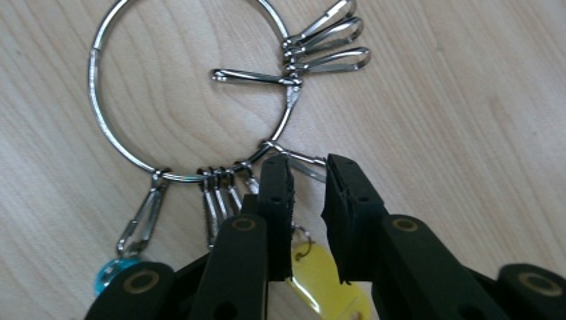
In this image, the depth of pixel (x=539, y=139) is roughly 14.4 centimetres.
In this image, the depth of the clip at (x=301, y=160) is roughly 12.7 centimetres.
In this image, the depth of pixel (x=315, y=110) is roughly 12.8 centimetres.
